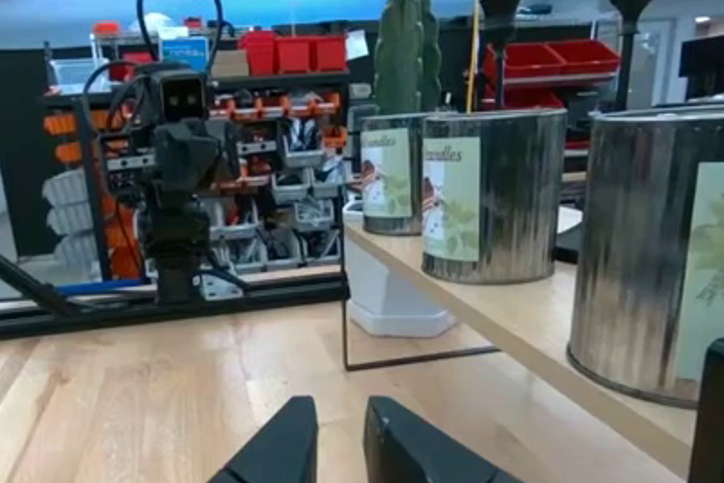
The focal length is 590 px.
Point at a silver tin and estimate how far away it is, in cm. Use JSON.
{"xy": [523, 134], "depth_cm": 29.7}
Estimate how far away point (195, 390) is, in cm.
56.4
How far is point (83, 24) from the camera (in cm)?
422.3
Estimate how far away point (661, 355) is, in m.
0.186
